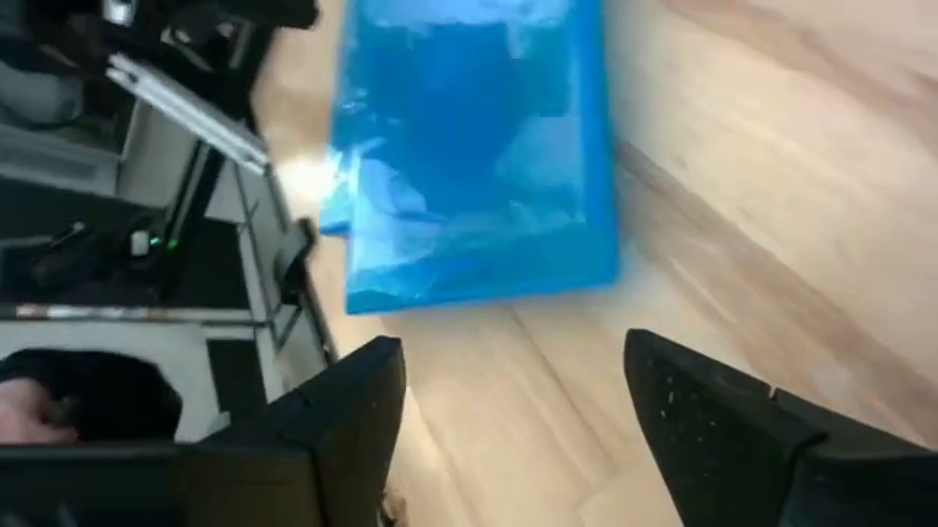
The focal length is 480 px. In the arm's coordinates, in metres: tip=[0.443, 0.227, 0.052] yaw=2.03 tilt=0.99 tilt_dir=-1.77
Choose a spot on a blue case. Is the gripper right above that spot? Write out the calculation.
Blue case: at (474, 148)
Going straight down, the gripper lands at: (638, 349)
Gap right in the image ~ -0.050 m
Gap up in the image ~ 0.074 m
Image right, in the arm's axes = (cos(yaw), sin(yaw)) = (cos(2.03), sin(2.03)) = (-0.443, 0.896)
Image up, in the arm's axes = (-sin(yaw), cos(yaw)) = (-0.896, -0.443)
Move = gap right * image right + gap up * image up = -0.050 * (-0.443, 0.896) + 0.074 * (-0.896, -0.443) = (-0.044, -0.078) m
Target = tip + move = (0.443, 0.227) + (-0.044, -0.078) = (0.399, 0.149) m
Distance to move = sqrt((-0.044)**2 + (-0.078)**2) = 0.090 m
Lined up (within 0.02 m)? 0.090 >= 0.02, so no
